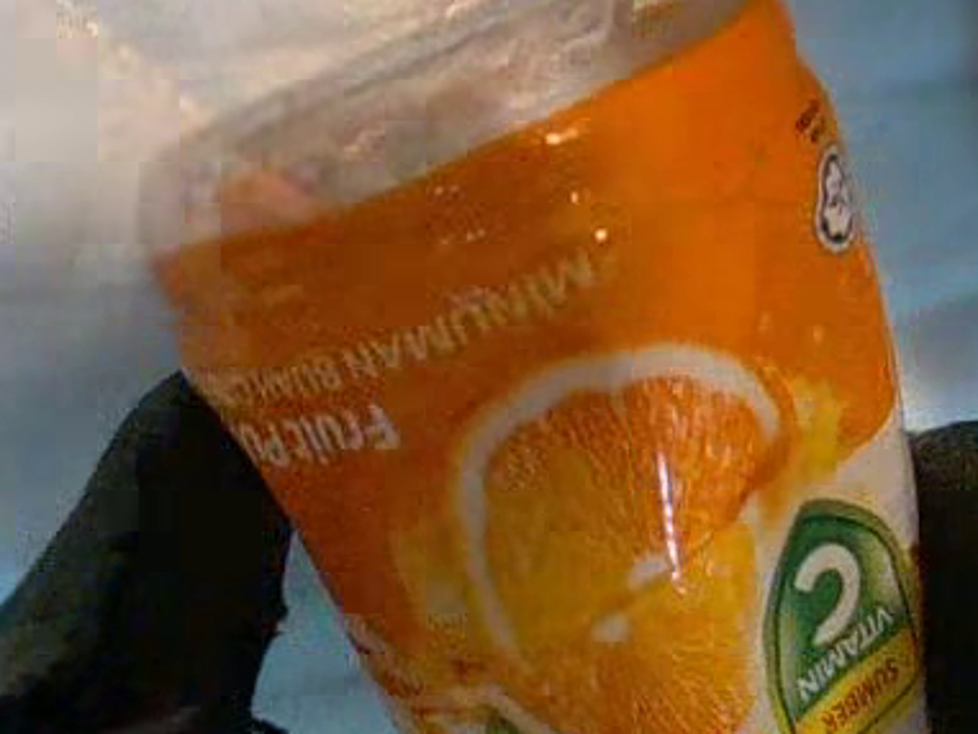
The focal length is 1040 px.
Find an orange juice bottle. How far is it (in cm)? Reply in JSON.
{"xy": [522, 288], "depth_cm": 6.4}
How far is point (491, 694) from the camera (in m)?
0.073
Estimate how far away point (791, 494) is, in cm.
7.1
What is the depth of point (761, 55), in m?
0.070
